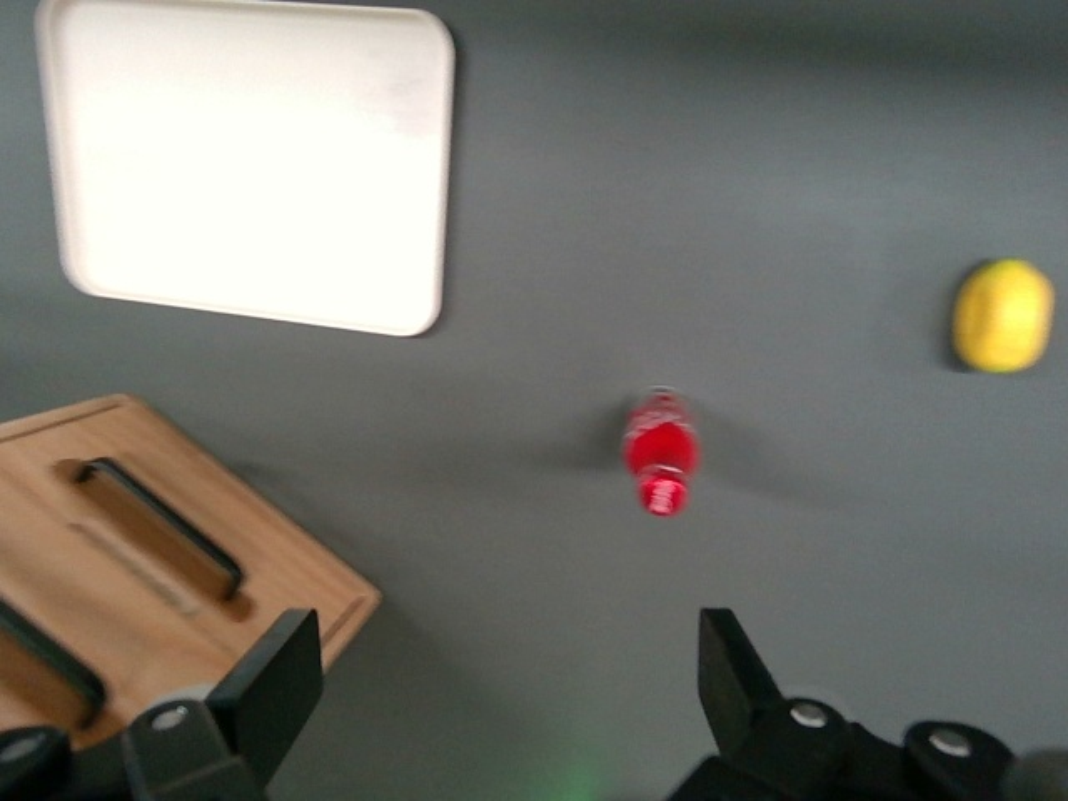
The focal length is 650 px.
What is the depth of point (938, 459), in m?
0.554
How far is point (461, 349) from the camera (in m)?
0.597
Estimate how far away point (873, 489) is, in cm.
57.0
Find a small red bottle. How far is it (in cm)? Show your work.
Position in the image: (661, 449)
Endpoints: (624, 452), (698, 452)
Apparent span = 698 − 624 = 74 px
Real span ≈ 5.3 cm
Distance = focal length × real span / apparent span = 650 × 5.3 / 74 = 46.6 cm
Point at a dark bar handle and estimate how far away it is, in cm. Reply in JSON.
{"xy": [105, 466], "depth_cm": 54.6}
